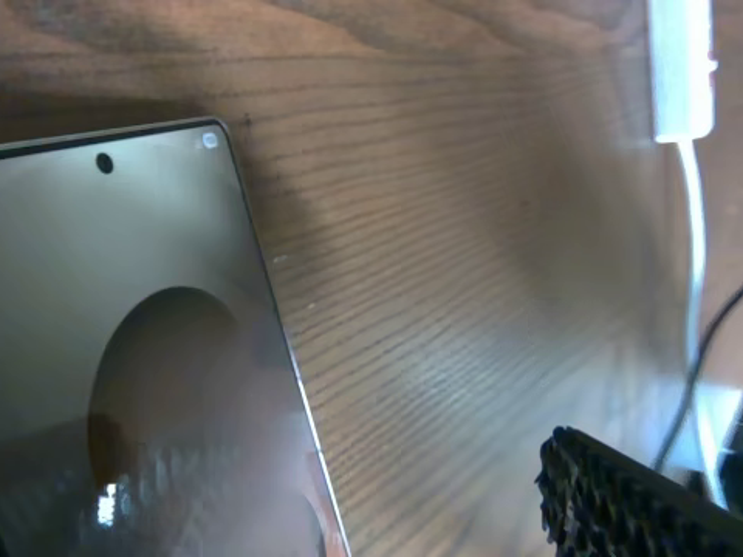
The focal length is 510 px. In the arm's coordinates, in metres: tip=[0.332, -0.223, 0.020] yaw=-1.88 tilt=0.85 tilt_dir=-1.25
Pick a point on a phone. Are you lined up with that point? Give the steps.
Phone: at (45, 262)
Spot straight below the gripper: (209, 421)
Gap right in the image ≈ -0.039 m
Gap up in the image ≈ 0.036 m
Image right, in the arm's axes = (cos(yaw), sin(yaw)) = (cos(-1.88), sin(-1.88)) = (-0.304, -0.953)
Image up, in the arm's axes = (-sin(yaw), cos(yaw)) = (0.953, -0.304)
Move = gap right × image right + gap up × image up = -0.039 × (-0.304, -0.953) + 0.036 × (0.953, -0.304) = (0.046, 0.026) m
New position = tip + move = (0.332, -0.223) + (0.046, 0.026) = (0.378, -0.197) m
Length of the move = √(0.046² + 0.026²) = 0.053 m
Lined up (within 0.02 m)? 0.053 ≥ 0.02, so no
